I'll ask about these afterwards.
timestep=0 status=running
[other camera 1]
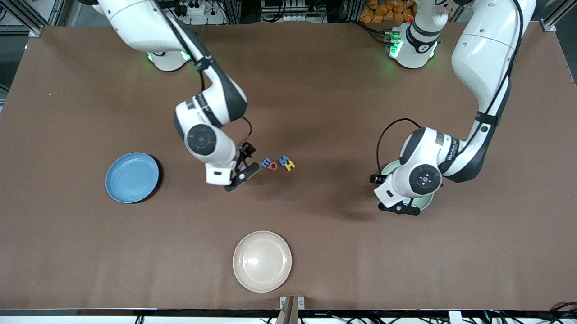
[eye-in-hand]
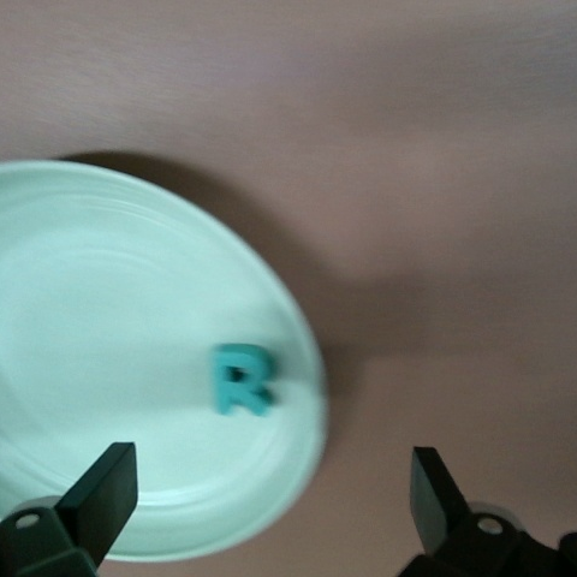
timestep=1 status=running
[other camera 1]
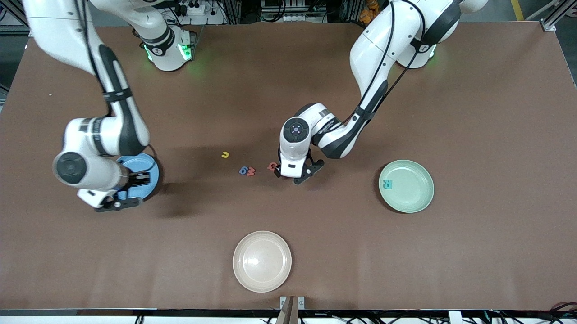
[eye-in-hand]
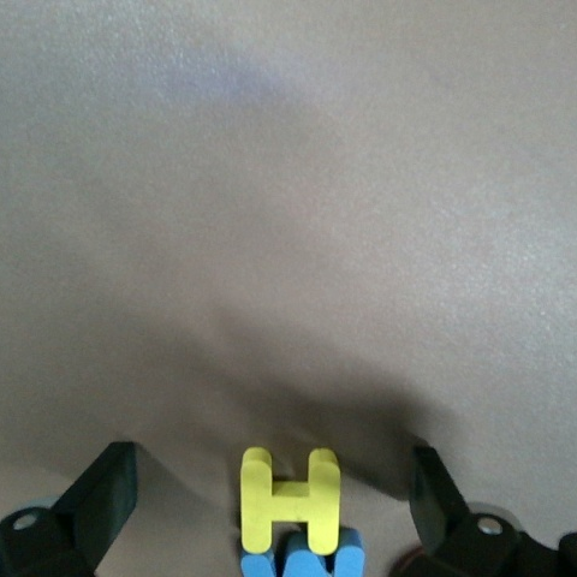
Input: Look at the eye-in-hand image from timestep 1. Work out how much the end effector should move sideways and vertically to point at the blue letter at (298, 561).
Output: Just 0.9 centimeters to the right and 1.7 centimeters down.
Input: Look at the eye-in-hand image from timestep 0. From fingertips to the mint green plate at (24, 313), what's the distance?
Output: Something like 13.8 centimeters.
